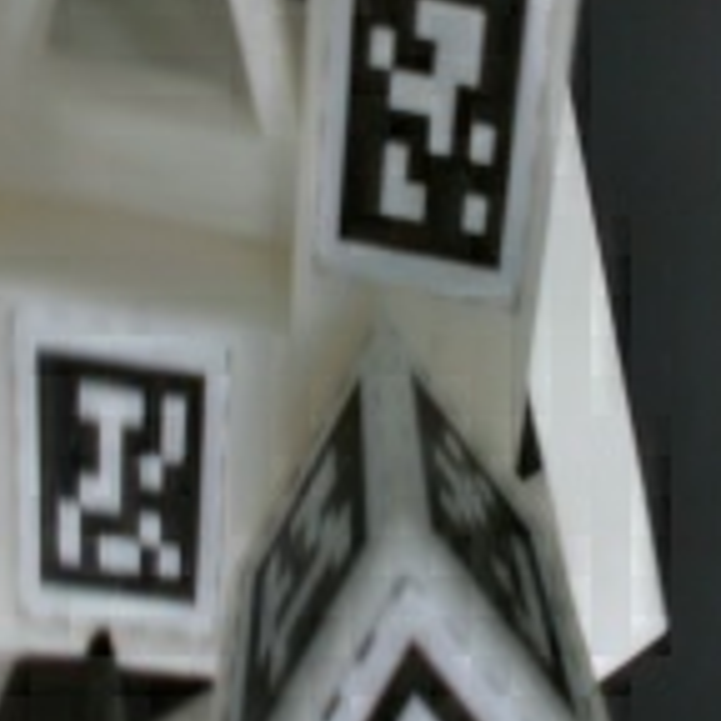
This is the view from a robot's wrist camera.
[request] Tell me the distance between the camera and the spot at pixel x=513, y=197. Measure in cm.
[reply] 10.0
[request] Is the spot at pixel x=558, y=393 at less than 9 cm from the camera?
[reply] No
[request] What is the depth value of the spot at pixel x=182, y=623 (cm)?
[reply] 11.5
